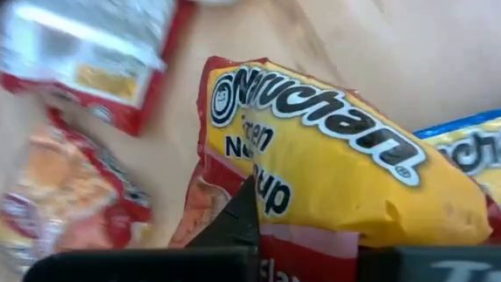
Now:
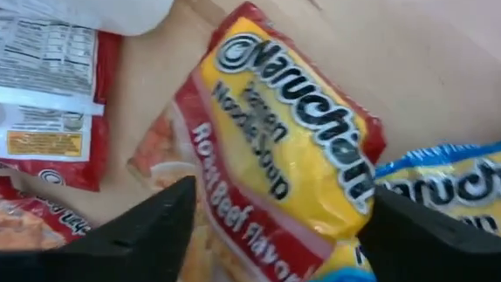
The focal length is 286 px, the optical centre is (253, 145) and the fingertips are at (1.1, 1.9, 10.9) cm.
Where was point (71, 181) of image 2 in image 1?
[117, 122]
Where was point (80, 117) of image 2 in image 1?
[141, 65]
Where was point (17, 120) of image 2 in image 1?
[89, 55]
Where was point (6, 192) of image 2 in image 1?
[58, 121]
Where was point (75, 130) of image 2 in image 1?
[133, 76]
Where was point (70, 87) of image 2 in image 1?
[139, 35]
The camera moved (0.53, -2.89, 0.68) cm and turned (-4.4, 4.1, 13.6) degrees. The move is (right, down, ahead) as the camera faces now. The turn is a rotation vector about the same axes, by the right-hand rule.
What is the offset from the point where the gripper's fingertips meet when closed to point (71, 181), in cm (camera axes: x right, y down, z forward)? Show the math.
In image 1: (117, 122)
Lens distortion: small
With the camera's turn undone = (117, 122) rotated by (4.4, -4.1, -13.6) degrees = (86, 135)
Disparity in y = 135 - 181 = -46 px
Pixels from centre = 135 - 145 = -10 px
Depth = (focal length * move down - pixels from centre * move ahead) / disparity = (286 * (-2.89) - (-10) * 0.68) / (-46) = (-826.54 - (-6.8)) / (-46) = -819.74 / (-46) = 17.8 cm
Right of the camera: about -11.5 cm
Down from the camera: about 2.2 cm
From the fingertips = (right, down, depth) - fingertips = (-11.5, 2.2, 17.8) - (1.1, 1.9, 10.9) = (-12.6, 0.3, 6.9) cm
Would the fingertips close on that exact spot? no
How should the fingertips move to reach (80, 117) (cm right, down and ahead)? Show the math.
In image 1: (141, 65)
Lens distortion: small
With the camera's turn undone = (141, 65) rotated by (4.4, -4.1, -13.6) degrees = (95, 71)
Disparity in y = 71 - 117 = -46 px
Pixels from centre = 71 - 145 = -74 px
Depth = (focal length * move down - pixels from centre * move ahead) / disparity = (286 * (-2.89) - (-74) * 0.68) / (-46) = (-826.54 - (-50.32)) / (-46) = -776.22 / (-46) = 16.9 cm
Right of the camera = (x - centre x) * depth / focal length = (80 - 253) * 16.9 / 286 = -10.2 cm
Down from the camera = (y - centre y) * depth / focal length = (117 - 145) * 16.9 / 286 = -1.7 cm
From the fingertips = (right, down, depth) - fingertips = (-10.2, -1.7, 16.9) - (1.1, 1.9, 10.9) = (-11.3, -3.6, 6.0) cm
Would the fingertips close on that exact spot? no
